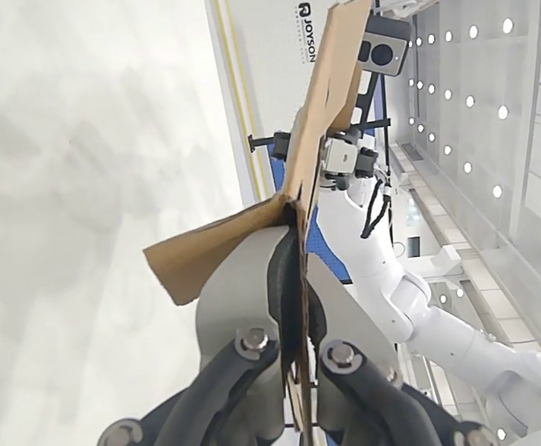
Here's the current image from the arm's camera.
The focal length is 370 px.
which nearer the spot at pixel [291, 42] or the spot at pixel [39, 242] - The spot at pixel [39, 242]
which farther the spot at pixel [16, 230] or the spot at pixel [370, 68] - The spot at pixel [370, 68]
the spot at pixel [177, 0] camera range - 51.7 cm
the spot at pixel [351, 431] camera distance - 7.8 cm
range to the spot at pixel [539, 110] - 451.4 cm
